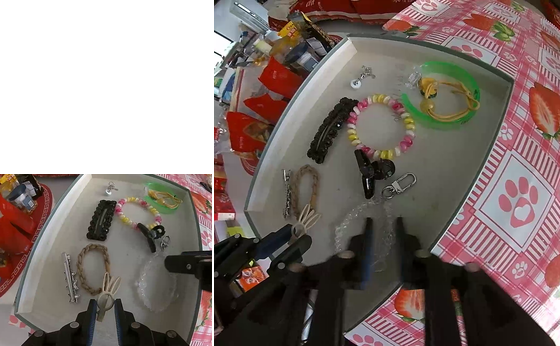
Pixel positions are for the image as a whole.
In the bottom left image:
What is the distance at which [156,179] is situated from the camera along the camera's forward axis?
0.583 feet

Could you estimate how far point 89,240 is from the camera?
157 mm

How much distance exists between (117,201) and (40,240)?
13.4 cm

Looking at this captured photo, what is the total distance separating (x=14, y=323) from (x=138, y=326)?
16.9cm

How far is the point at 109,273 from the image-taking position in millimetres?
139

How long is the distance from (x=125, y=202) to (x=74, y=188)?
9.0 centimetres

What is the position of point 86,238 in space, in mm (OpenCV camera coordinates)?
(-27, -30, 158)

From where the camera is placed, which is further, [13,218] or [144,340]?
[13,218]

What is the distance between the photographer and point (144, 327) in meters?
0.068

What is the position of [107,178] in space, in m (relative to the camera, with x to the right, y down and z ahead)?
(0.004, -0.172, 0.204)

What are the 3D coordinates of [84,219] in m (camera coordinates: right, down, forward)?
(-0.033, -0.061, 0.169)

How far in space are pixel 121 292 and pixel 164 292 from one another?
57 mm

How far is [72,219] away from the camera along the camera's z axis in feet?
0.560

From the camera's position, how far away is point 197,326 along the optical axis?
0.119m

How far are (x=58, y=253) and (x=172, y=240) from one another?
0.165 metres

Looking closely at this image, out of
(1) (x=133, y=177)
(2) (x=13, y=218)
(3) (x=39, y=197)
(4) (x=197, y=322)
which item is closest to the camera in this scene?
(4) (x=197, y=322)

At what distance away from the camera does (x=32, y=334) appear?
5.7 centimetres

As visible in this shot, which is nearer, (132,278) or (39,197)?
(132,278)

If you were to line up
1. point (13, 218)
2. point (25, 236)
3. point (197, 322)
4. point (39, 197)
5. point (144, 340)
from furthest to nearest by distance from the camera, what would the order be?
point (39, 197) > point (25, 236) > point (13, 218) > point (197, 322) > point (144, 340)

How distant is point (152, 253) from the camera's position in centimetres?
14.9

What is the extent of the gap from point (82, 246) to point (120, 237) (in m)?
0.052

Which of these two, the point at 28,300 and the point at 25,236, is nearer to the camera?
the point at 28,300

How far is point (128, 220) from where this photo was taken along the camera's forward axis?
0.530 ft
